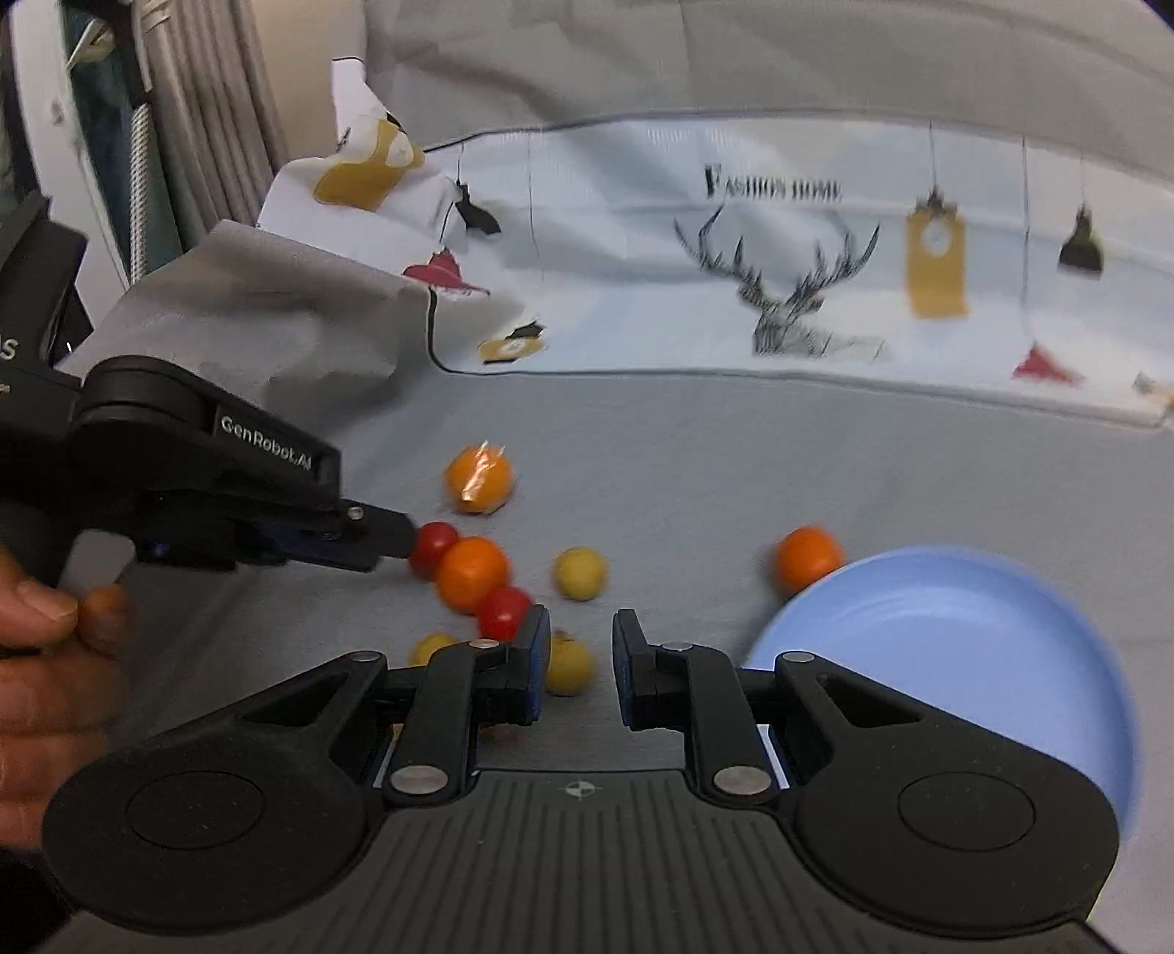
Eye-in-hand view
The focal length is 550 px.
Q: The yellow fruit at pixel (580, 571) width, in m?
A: 0.03 m.
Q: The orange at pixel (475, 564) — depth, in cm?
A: 26 cm.
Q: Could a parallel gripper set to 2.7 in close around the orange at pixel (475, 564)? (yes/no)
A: Yes.
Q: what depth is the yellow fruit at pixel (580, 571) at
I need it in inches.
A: 11 in.
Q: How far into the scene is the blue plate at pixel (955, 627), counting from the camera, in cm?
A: 22 cm.
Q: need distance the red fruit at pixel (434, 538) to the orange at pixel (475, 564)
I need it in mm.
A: 36 mm.
